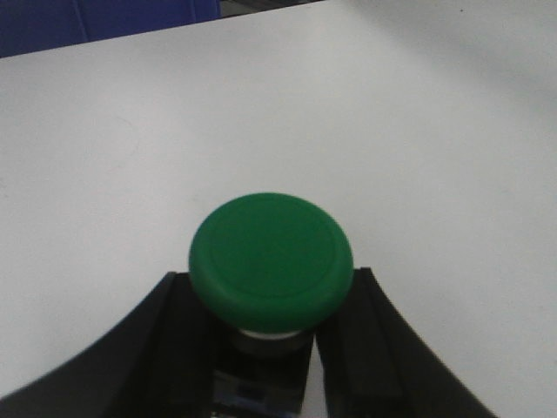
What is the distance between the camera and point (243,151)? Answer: 24.6 centimetres
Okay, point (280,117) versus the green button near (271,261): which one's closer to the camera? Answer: the green button near (271,261)
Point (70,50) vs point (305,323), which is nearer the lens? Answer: point (305,323)
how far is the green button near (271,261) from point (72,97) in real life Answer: 24.1 centimetres
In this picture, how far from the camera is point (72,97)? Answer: 28.2 centimetres
